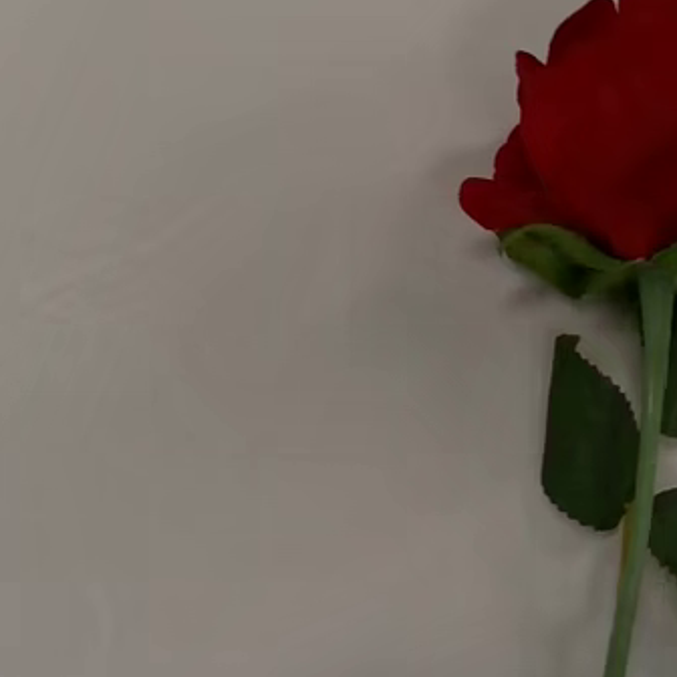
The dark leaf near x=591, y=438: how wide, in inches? 1.0 inches
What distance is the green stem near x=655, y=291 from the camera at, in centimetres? 19.4 centimetres
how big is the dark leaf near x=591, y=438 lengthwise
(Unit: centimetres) 4.1 centimetres
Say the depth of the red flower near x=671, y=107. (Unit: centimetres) 16.9 centimetres
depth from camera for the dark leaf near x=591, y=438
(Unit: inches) 8.4 inches
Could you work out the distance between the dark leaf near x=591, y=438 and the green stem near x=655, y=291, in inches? 1.8 inches
